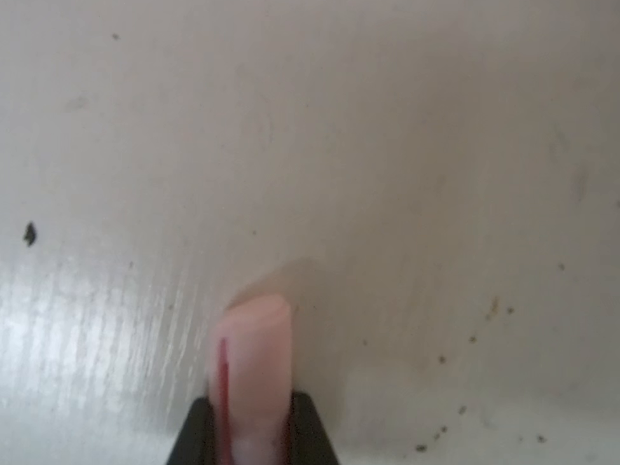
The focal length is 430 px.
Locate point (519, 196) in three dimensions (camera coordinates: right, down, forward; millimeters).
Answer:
(42, -8, 95)

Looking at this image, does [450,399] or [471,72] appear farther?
[450,399]

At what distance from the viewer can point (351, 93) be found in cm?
8.4

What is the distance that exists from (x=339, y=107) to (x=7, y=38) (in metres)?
0.07

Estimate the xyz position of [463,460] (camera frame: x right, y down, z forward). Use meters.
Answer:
(0.034, 0.048, 0.112)

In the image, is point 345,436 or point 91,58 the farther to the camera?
point 345,436

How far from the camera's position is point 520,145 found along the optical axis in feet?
0.30

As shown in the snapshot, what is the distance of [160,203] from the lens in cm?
8.4

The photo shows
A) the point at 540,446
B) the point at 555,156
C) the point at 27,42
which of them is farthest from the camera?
the point at 540,446

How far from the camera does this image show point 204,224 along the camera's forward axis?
0.09 meters

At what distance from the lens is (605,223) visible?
0.10 m

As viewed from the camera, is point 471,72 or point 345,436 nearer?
point 471,72

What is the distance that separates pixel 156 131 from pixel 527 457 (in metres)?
0.11

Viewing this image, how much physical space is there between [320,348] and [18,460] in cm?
7.5

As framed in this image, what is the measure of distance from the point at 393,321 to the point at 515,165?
39 millimetres

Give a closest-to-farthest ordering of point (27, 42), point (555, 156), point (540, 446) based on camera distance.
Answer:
point (27, 42), point (555, 156), point (540, 446)

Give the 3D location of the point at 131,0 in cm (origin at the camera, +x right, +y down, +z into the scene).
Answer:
(-3.3, -4.1, 7.2)

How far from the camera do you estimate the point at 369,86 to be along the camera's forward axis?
0.08 meters

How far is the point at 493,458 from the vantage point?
0.371 feet

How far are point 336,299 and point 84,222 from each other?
55mm

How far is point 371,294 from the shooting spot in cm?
9.7

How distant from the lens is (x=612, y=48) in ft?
0.29

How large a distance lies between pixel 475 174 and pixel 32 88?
90 mm
